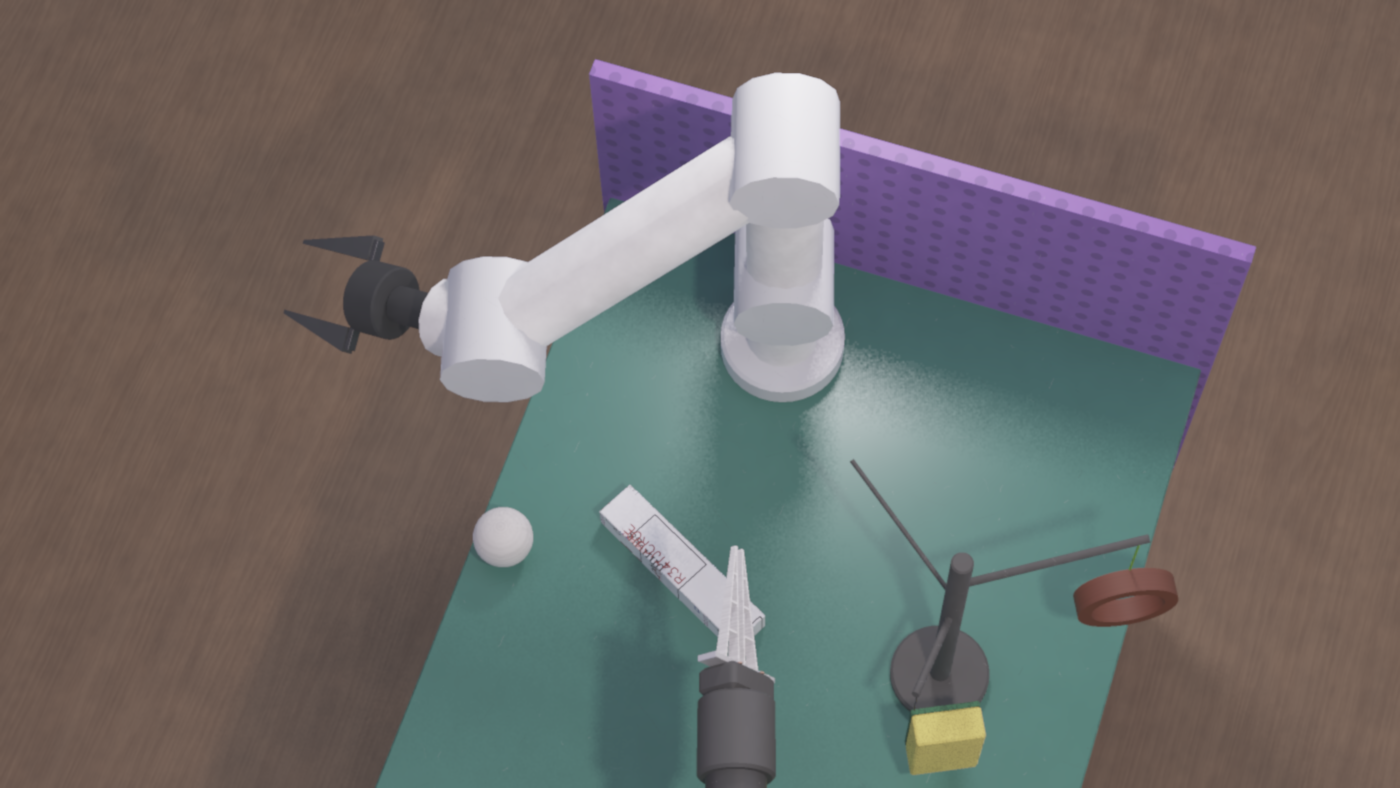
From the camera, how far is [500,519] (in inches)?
114.67

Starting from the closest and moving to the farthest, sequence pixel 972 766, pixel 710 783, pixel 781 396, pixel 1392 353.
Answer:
pixel 710 783 < pixel 972 766 < pixel 781 396 < pixel 1392 353

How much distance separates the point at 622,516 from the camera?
115.94 inches

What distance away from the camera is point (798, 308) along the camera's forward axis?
283.8 centimetres

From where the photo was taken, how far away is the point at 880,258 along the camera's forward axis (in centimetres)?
306.2

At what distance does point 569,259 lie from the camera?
269.7cm

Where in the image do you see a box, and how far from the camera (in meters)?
(671, 558), 2.923 meters

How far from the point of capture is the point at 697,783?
2853 mm

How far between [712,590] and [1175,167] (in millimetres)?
1464

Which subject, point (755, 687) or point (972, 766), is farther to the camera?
point (972, 766)

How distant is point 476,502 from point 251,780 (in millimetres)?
512

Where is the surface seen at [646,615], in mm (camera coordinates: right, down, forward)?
(-60, 246, 2933)

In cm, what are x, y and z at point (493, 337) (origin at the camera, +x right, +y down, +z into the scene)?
(-21.2, -5.8, 271.2)

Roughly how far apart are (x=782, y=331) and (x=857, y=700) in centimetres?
41.2

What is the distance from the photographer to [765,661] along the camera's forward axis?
9.542 ft

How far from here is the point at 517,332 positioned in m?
2.723

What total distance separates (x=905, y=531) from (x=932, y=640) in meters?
0.257

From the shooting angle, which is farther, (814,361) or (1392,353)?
(1392,353)
